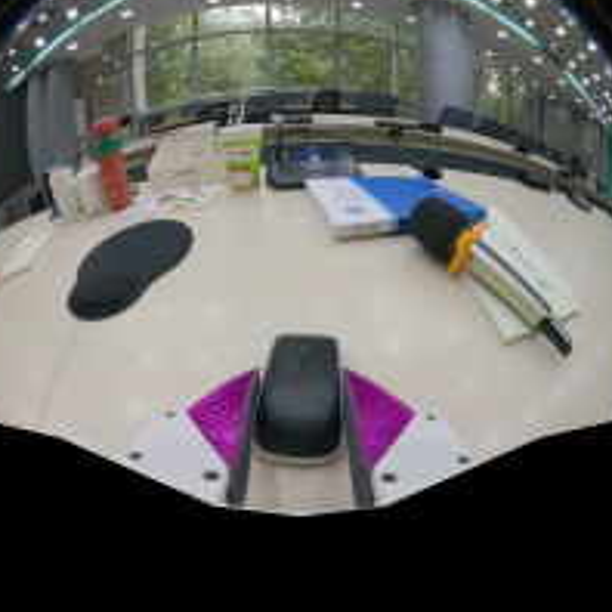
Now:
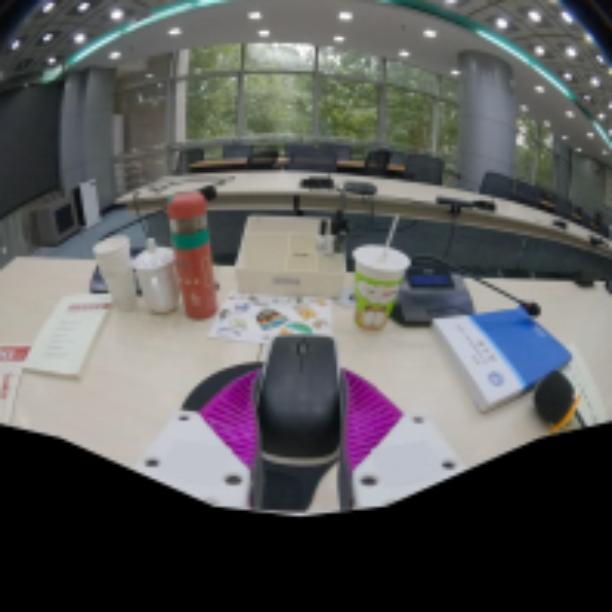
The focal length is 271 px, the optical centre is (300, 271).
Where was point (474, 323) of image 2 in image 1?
[353, 181]
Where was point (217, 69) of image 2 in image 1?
[175, 39]
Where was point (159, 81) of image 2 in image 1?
[116, 60]
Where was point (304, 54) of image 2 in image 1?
[262, 13]
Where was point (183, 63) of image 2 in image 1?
[139, 39]
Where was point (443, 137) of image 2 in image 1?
[403, 80]
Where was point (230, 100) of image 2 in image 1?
[189, 66]
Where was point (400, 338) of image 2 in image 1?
[271, 197]
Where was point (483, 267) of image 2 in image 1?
hidden
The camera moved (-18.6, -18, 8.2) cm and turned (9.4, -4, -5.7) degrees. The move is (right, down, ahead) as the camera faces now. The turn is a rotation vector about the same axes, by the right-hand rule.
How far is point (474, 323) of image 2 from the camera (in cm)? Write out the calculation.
Same point in image 1: (353, 181)
Lens distortion: too large to triangulate
Depth by eye ≈ 43.6 cm
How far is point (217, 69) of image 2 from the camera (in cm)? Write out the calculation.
Same point in image 1: (175, 39)
Lens distortion: too large to triangulate
Depth by eye ≈ 382.4 cm
